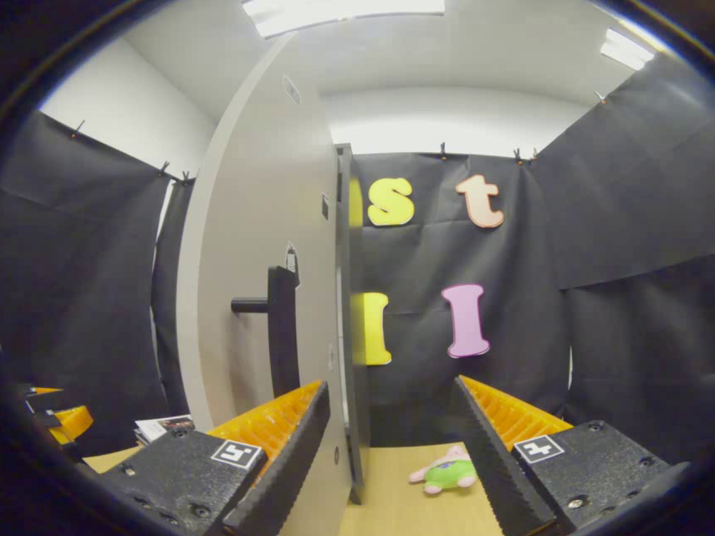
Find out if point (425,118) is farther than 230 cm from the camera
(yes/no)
No
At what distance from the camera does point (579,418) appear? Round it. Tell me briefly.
That's 59 cm.
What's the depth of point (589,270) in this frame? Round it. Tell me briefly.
66 cm, roughly.
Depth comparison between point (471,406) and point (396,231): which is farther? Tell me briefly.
That's point (396,231).
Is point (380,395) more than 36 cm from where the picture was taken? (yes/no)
Yes
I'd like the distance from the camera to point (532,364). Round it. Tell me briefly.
The camera is 78 cm from point (532,364).
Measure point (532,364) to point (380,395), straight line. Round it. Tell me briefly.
Around 59 cm.
